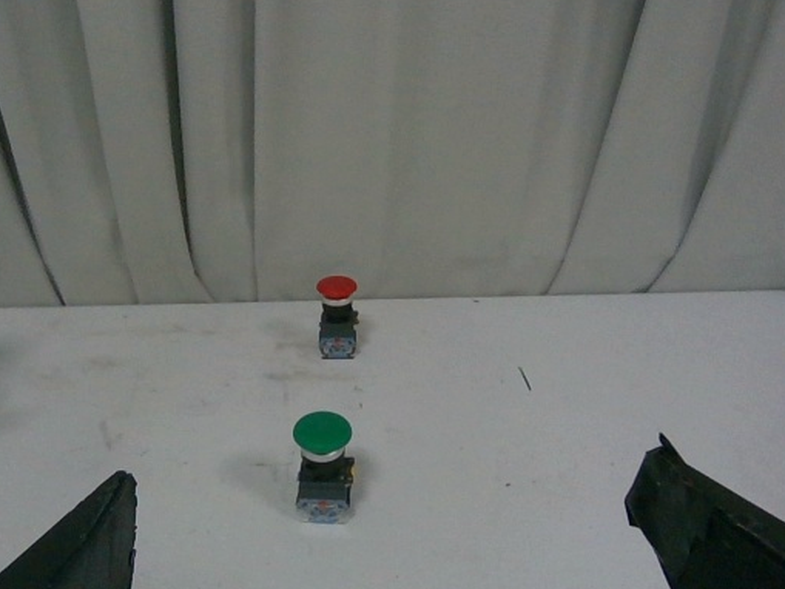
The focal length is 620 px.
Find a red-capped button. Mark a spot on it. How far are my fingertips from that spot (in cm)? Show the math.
Where the fingertips would meet: pixel (362, 473), depth ≈ 10.0 cm
Red-capped button: pixel (335, 289), depth ≈ 57.5 cm
Forward = object depth - fingertip depth = 57.5 - 10.0 = 47.5 cm
Right of the fingertips ≈ 1.2 cm
Down from the fingertips ≈ -6.6 cm
Straight-line distance = √(forward² + right² + down²) = √(47.5² + 1.2² + (-6.6)²) = 48.0 cm
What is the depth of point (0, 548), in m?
0.419
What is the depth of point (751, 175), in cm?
61.0
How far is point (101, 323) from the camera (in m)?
0.682
